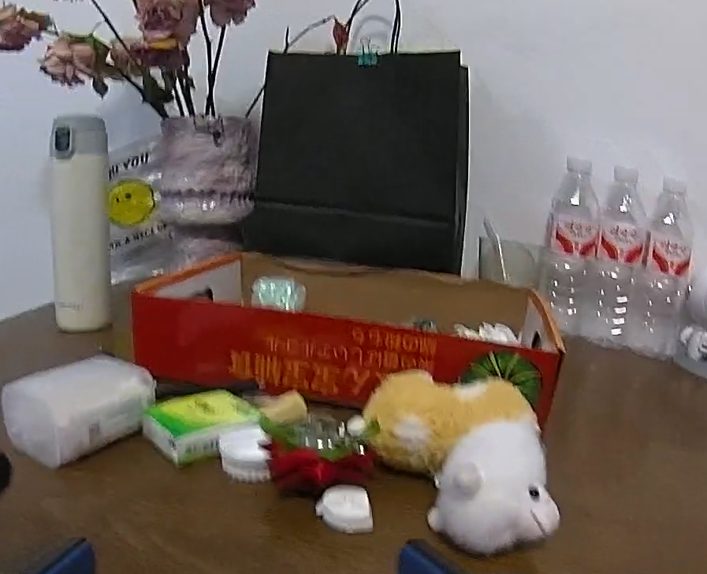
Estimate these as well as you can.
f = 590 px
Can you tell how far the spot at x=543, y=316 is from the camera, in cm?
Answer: 50.6 centimetres.
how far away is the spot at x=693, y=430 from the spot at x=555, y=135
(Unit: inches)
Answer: 16.1 inches.
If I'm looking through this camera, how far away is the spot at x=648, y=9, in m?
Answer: 0.644 metres.
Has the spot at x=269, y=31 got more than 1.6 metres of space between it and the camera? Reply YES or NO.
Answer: NO.
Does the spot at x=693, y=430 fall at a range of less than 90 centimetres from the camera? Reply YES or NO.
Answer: YES.
